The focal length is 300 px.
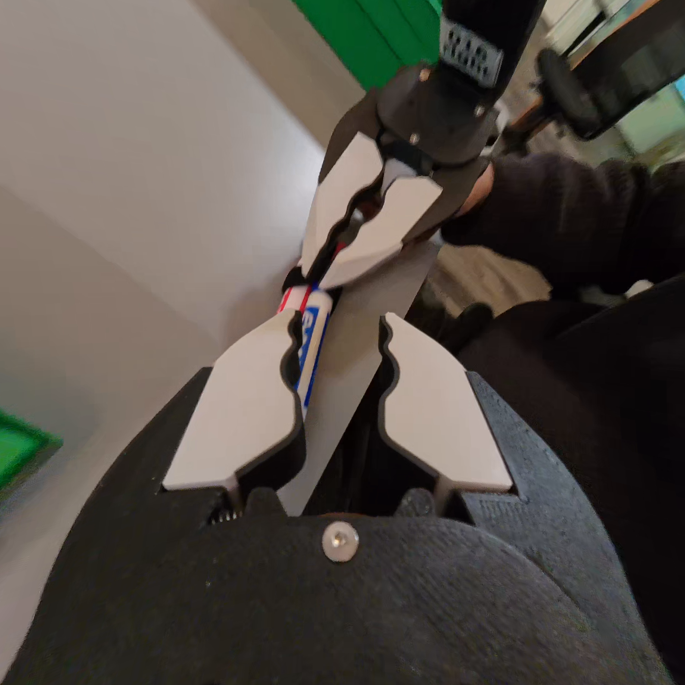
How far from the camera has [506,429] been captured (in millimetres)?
74

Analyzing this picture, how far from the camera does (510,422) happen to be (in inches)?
2.99

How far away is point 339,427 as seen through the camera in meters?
0.215

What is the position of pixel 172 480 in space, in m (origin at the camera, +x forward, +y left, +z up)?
(0.064, 0.035, -0.029)

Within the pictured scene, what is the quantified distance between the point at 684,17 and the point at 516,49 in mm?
2704

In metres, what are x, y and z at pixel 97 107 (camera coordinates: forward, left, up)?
(0.193, 0.158, 0.153)

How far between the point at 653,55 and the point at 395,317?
9.147ft

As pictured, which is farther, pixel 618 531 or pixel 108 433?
pixel 618 531

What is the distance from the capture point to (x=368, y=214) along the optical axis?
239mm

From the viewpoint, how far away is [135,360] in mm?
166

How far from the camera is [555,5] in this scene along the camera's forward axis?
3.715 metres

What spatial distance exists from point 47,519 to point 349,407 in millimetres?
164

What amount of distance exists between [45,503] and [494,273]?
1.979 m

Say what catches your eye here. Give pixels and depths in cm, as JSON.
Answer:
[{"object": "blue marker", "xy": [312, 350], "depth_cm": 18.0}]

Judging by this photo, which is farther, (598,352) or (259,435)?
(598,352)

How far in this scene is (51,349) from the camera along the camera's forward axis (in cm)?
15.0

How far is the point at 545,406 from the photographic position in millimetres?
248

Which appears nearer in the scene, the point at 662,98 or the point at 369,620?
the point at 369,620
